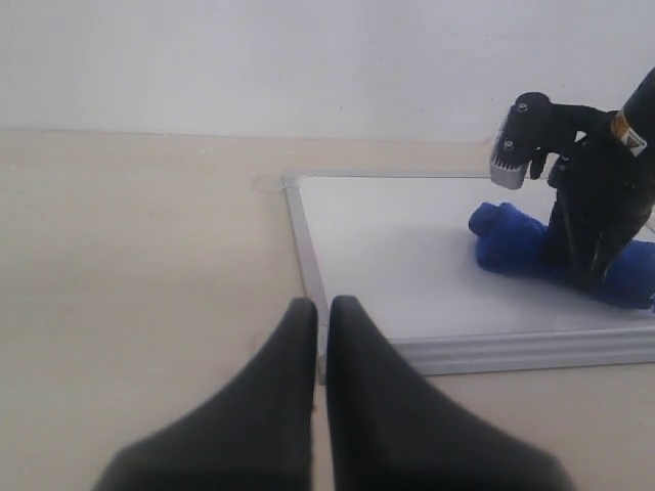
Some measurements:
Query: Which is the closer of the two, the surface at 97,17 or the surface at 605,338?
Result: The surface at 605,338.
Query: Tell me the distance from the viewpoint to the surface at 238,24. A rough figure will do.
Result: 0.61 meters.
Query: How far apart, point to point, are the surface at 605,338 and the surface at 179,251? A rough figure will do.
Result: 0.35 meters.
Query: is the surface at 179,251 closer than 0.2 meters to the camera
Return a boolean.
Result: False
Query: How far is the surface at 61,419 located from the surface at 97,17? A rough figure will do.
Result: 0.46 meters.
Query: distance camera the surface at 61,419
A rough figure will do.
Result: 0.31 meters.
